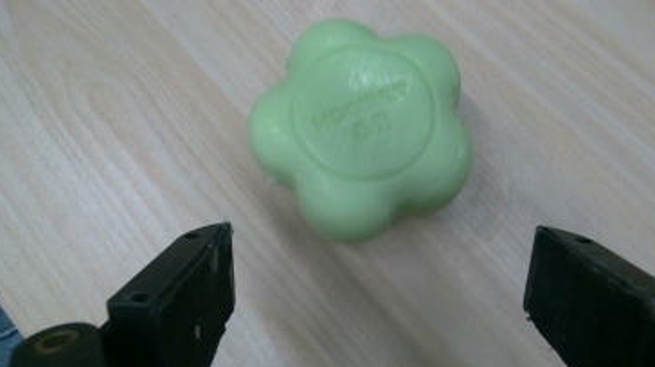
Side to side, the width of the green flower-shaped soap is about 0.060 m.
